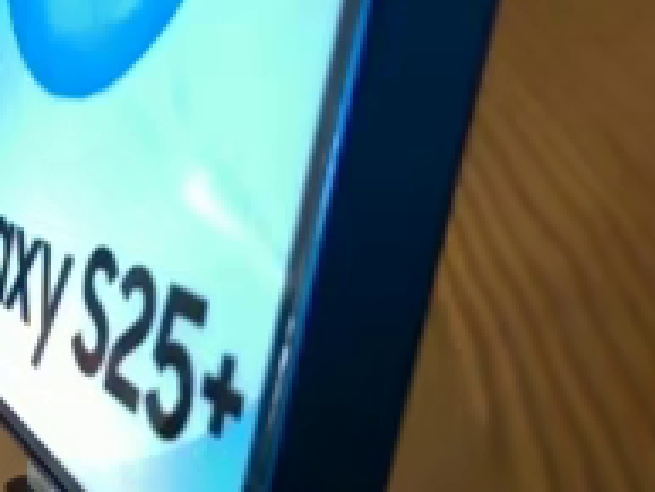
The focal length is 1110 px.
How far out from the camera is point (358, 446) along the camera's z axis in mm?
57

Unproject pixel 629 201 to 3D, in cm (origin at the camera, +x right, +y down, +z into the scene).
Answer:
(10.2, -1.5, 43.7)

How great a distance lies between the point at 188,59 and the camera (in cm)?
6.8

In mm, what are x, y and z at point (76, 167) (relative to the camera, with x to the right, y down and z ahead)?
(-18, -6, 80)

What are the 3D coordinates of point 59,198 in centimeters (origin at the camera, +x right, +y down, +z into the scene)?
(-2.0, -0.4, 8.2)

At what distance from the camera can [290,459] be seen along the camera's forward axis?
0.06 m

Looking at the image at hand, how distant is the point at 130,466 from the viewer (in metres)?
0.07

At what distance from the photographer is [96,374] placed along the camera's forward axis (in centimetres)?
7.2

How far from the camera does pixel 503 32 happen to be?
1.853 ft

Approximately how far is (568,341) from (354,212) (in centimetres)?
36.6

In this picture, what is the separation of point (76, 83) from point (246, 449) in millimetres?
37

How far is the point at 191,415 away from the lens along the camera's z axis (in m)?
0.06

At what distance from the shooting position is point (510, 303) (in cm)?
44.2

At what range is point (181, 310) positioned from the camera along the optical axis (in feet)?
0.21

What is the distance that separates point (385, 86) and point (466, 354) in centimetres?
38.8
